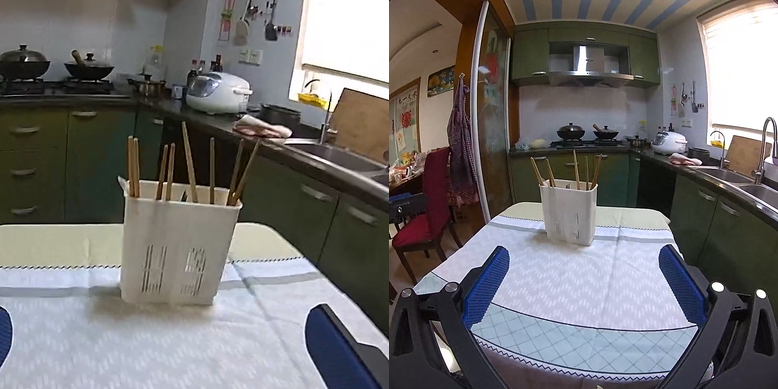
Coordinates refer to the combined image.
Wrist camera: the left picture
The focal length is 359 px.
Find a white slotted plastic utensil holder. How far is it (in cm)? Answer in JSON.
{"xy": [178, 251], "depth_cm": 44.9}
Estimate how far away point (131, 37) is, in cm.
228.8
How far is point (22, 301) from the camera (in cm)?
45.1
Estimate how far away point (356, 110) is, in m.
1.387
